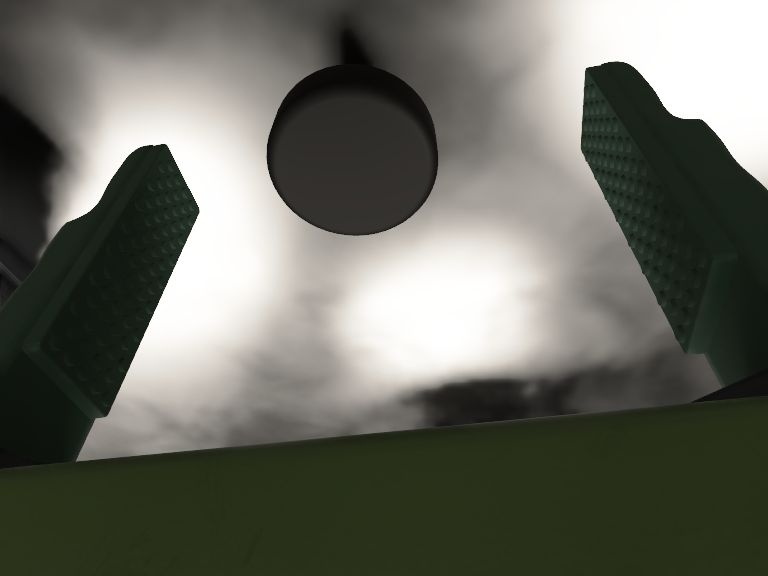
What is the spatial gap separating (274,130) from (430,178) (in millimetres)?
51

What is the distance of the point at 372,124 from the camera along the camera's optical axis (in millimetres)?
165

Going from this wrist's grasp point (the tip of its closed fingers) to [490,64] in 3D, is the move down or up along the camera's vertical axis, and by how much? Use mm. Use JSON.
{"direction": "up", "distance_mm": 44}

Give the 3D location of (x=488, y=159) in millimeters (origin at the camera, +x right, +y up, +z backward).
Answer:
(43, 52, -222)

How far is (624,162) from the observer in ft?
0.348

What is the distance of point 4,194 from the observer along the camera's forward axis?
237 millimetres

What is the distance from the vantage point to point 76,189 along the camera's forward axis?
0.235m

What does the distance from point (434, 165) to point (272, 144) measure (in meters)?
0.052

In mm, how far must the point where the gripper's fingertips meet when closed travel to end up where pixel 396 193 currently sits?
41

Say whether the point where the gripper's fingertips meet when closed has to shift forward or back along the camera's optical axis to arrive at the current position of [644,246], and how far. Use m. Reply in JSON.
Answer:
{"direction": "back", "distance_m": 0.040}

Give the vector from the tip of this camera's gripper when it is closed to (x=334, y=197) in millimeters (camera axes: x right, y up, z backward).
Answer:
(-14, -6, -41)

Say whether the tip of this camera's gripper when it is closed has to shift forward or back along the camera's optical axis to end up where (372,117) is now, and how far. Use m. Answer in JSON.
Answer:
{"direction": "forward", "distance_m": 0.022}

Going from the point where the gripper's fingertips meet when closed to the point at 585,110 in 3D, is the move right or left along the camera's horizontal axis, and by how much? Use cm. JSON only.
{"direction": "right", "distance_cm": 5.1}

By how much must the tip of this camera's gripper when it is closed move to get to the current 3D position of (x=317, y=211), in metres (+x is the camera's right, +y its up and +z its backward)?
(-0.020, -0.010, -0.045)

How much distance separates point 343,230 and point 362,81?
0.171 feet

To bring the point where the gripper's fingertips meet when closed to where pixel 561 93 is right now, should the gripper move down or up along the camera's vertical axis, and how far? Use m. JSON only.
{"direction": "up", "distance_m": 0.036}

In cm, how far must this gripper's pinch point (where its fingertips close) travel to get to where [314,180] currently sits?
4.2

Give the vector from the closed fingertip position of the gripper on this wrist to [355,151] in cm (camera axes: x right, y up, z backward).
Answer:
(-0.6, 0.6, -2.9)

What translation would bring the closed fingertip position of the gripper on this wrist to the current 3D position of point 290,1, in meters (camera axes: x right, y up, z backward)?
(-0.029, 0.060, -0.042)

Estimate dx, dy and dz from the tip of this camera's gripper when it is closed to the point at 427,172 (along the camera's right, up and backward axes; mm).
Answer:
(17, 1, -34)
